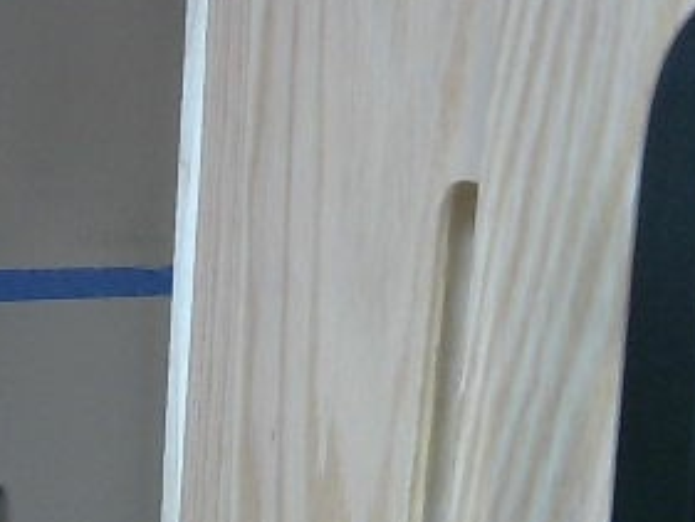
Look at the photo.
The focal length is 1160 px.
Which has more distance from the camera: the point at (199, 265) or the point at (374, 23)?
the point at (199, 265)
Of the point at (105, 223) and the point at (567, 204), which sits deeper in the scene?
the point at (105, 223)
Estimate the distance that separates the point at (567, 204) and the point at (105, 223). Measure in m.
roughly 0.190 m
